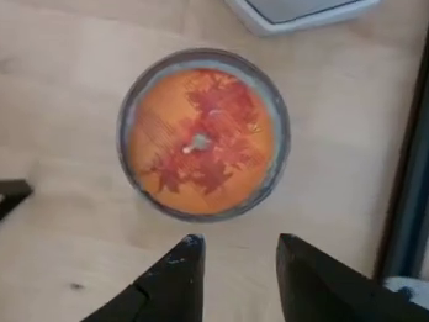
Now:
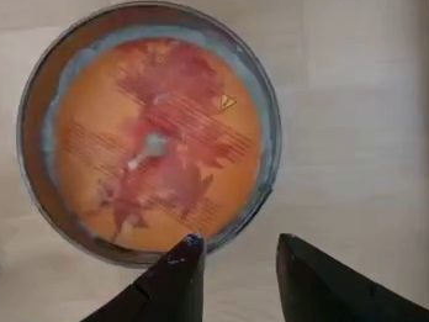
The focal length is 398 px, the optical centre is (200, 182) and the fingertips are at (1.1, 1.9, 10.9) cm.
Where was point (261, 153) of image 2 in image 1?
[268, 168]
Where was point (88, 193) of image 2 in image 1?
[145, 159]
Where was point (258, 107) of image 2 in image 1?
[275, 139]
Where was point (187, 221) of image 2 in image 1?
[207, 197]
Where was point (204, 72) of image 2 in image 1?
[247, 104]
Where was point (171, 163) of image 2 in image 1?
[208, 157]
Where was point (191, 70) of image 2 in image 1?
[239, 101]
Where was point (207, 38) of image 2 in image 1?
[256, 84]
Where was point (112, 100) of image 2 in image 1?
[180, 103]
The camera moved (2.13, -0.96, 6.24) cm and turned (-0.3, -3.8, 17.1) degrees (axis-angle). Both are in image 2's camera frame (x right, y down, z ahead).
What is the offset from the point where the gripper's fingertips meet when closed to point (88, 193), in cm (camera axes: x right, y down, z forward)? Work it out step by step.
In image 1: (145, 159)
Lens distortion: small
With the camera's turn undone = (145, 159) rotated by (0.3, 3.8, -17.1) degrees = (167, 170)
Disparity in x = 167 − 88 = 79 px
Pixels from centre = 167 − 200 = -33 px
Depth = (focal length × move right − pixels from centre × move ahead) ÷ disparity = (398 × 2.13 − (-33) × 6.24) ÷ 79 = (847.74 − (-205.92)) ÷ 79 = 1053.66 ÷ 79 = 13.3 cm
Right of the camera = (x − centre x) × depth ÷ focal length = (88 − 200) × 13.3 ÷ 398 = -3.7 cm
Down from the camera = (y − centre y) × depth ÷ focal length = (193 − 182) × 13.3 ÷ 398 = 0.4 cm
From the fingertips = (right, down, depth) − fingertips = (-3.7, 0.4, 13.3) − (1.1, 1.9, 10.9) = (-4.8, -1.5, 2.4) cm
Between the fingers? no
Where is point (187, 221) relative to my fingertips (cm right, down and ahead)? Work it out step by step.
In image 1: (207, 197)
Lens distortion: small
With the camera's turn undone = (207, 197) rotated by (0.3, 3.8, -17.1) degrees = (237, 188)
Disparity in x = 237 − 187 = 50 px
Pixels from centre = 237 − 200 = 37 px
Depth = (focal length × move right − pixels from centre × move ahead) ÷ disparity = (398 × 2.13 − 37 × 6.24) ÷ 50 = (847.74 − 230.88) ÷ 50 = 616.86 ÷ 50 = 12.3 cm
Right of the camera = (x − centre x) × depth ÷ focal length = (187 − 200) × 12.3 ÷ 398 = -0.4 cm
Down from the camera = (y − centre y) × depth ÷ focal length = (221 − 182) × 12.3 ÷ 398 = 1.2 cm
From the fingertips = (right, down, depth) − fingertips = (-0.4, 1.2, 12.3) − (1.1, 1.9, 10.9) = (-1.5, -0.7, 1.4) cm
Between the fingers? no
